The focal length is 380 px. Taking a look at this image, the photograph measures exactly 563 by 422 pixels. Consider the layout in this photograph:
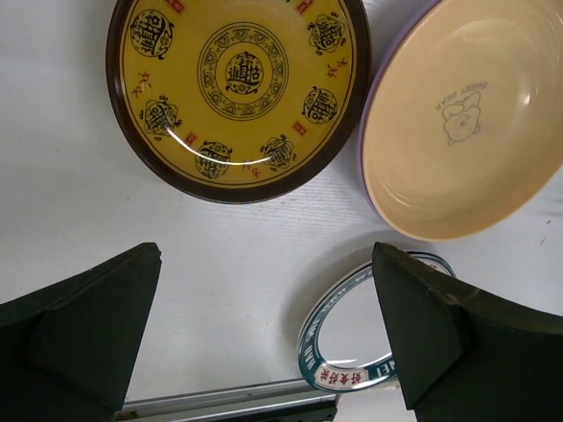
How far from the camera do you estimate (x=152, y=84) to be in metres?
0.197

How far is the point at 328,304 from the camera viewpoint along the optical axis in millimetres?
332

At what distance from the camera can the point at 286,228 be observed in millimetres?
300

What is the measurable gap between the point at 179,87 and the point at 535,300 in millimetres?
529

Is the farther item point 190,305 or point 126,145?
point 190,305

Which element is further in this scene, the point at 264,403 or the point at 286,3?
the point at 264,403

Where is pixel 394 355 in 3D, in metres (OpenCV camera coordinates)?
(0.037, 0.047, 0.122)

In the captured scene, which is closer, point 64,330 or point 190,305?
point 64,330

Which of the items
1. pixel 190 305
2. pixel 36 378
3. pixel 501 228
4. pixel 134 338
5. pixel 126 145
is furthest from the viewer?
pixel 501 228

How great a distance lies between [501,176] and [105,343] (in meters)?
0.336

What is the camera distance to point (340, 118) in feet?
0.803

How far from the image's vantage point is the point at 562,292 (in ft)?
1.688

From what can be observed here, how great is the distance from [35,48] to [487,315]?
22.8 cm

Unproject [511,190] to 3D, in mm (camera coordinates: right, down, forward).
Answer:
(202, -18, 329)

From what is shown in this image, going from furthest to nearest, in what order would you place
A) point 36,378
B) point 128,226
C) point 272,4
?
point 128,226 → point 272,4 → point 36,378

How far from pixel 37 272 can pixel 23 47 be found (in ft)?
0.466

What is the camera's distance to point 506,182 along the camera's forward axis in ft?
1.075

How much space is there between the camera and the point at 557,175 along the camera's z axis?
1.265ft

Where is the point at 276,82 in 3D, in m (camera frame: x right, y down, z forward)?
(-0.003, -0.077, 0.225)

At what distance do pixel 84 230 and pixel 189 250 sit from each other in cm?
7.2

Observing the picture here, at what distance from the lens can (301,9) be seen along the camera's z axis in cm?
21.0

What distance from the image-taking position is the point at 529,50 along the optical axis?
28.9 centimetres

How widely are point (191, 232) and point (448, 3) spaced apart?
0.226 metres
